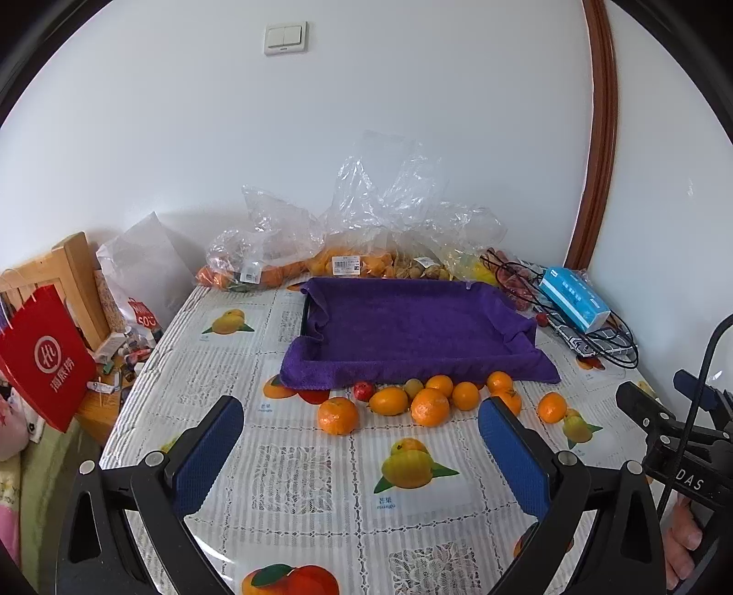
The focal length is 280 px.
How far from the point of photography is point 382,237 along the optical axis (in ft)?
1.656

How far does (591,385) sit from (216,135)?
86.4 centimetres

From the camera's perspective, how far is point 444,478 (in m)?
0.239

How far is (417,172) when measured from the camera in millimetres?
455

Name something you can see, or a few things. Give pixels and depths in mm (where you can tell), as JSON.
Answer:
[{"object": "red paper bag", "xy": [44, 361]}, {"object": "white wall", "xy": [412, 114], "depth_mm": 471}, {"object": "purple towel", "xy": [412, 325], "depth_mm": 438}, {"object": "small red fruit", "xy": [363, 391], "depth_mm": 315}, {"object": "double light switch", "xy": [284, 37]}, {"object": "table", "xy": [320, 517], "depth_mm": 205}]

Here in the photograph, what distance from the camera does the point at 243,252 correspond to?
44.4 centimetres

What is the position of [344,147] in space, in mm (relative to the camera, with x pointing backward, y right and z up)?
(-511, -37, 357)

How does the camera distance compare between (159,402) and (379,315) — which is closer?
(159,402)

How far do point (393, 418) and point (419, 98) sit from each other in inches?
23.45

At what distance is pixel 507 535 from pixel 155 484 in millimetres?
285

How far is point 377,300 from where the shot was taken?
19.29 inches

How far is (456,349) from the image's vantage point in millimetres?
397

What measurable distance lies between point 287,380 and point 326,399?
5.2 centimetres

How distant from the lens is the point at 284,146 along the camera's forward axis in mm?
498

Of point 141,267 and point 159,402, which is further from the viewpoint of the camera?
point 141,267

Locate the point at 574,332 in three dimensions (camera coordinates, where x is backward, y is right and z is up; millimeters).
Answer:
(-426, 404, -27)

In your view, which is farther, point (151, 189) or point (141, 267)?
point (151, 189)

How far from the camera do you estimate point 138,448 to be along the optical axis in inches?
8.71
